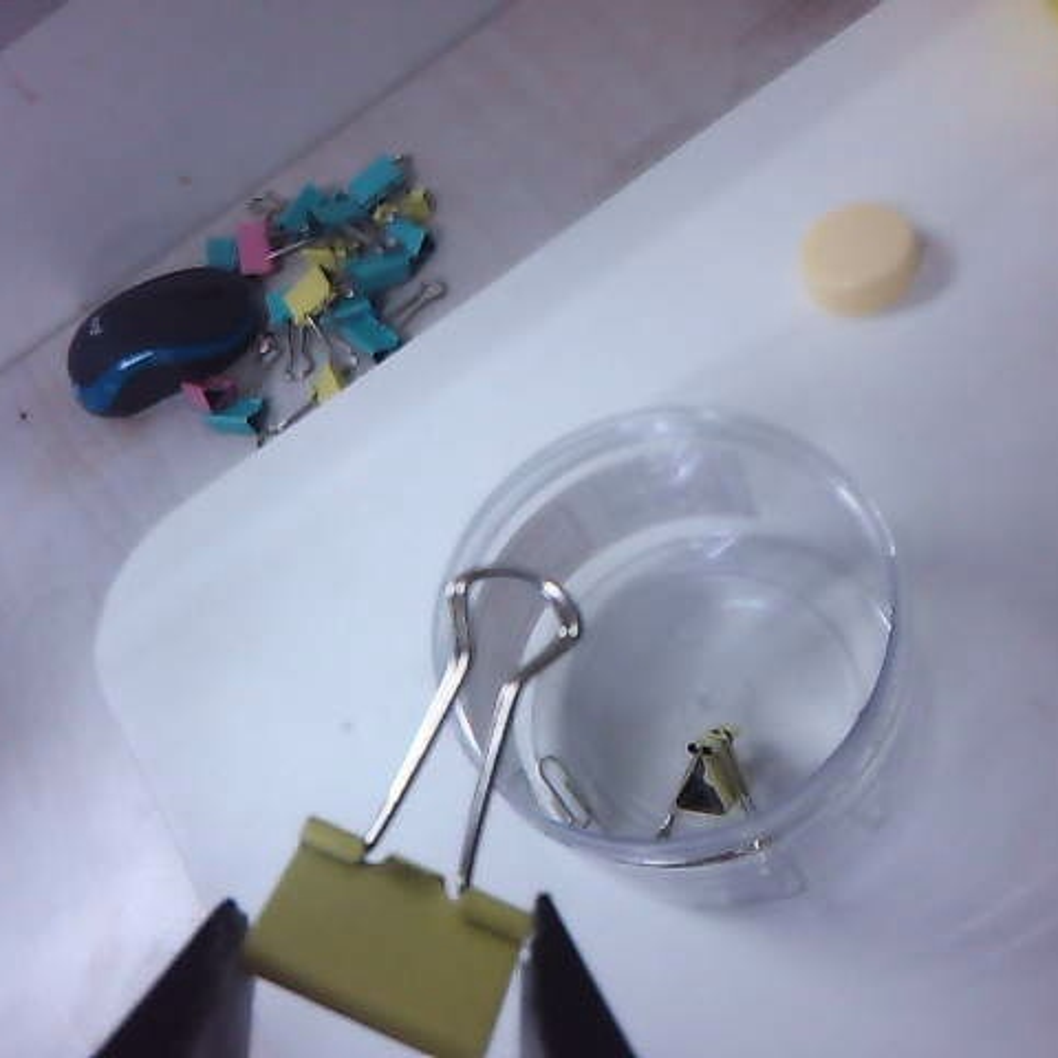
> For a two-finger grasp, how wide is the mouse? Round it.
5 centimetres
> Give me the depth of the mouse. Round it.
47 centimetres
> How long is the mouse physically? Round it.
10 centimetres
